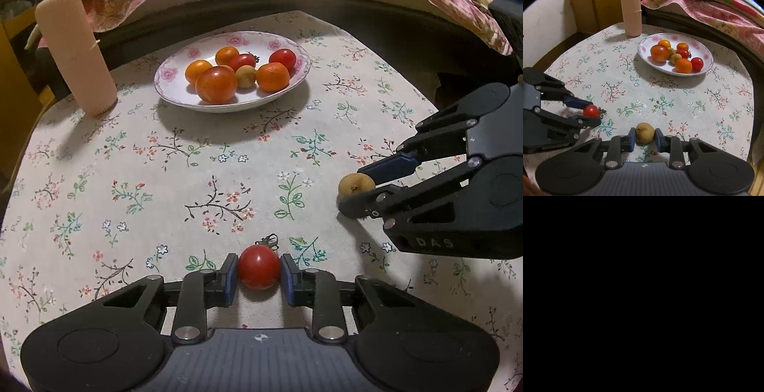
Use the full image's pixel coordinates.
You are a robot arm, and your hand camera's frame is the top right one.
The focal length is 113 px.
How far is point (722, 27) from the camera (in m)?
0.19
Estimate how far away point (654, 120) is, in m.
0.18
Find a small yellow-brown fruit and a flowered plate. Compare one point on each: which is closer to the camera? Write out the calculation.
Small yellow-brown fruit: at (644, 132), depth: about 13.4 cm
Flowered plate: at (706, 52), depth: about 23.5 cm
Depths: 13.4 < 23.5
Answer: small yellow-brown fruit
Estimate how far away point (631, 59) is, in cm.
26.6
